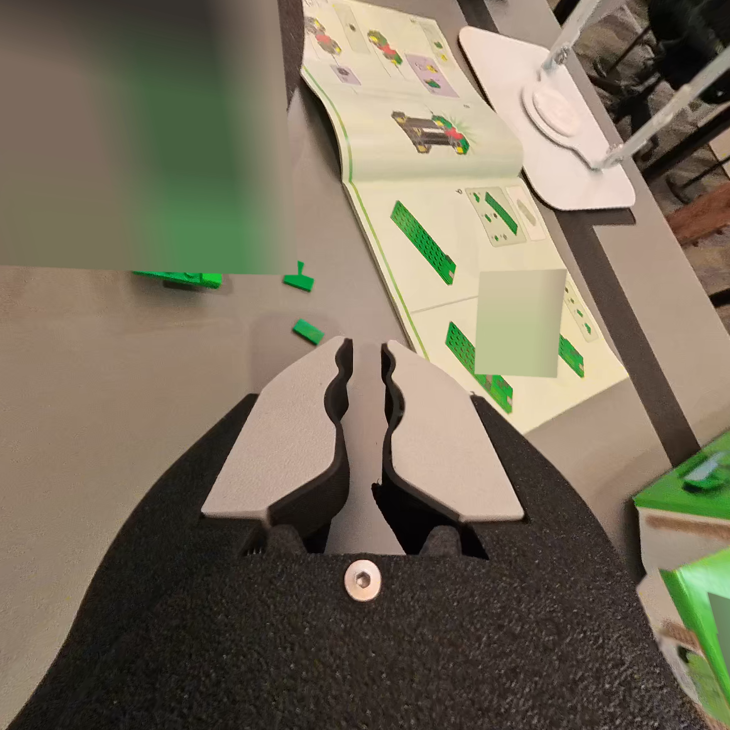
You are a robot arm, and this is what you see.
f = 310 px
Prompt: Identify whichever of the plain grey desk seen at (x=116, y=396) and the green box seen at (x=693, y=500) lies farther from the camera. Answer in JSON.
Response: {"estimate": "green box"}

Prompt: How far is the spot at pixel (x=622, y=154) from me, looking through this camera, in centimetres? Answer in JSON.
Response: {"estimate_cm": 30.7}

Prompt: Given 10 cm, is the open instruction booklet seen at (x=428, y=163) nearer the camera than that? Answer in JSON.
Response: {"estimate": false}

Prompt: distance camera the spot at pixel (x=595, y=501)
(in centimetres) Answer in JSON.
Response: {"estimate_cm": 20.6}

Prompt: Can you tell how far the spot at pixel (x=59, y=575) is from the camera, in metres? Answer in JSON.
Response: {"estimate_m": 0.112}

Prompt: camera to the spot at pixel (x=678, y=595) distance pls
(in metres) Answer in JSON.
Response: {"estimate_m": 0.139}

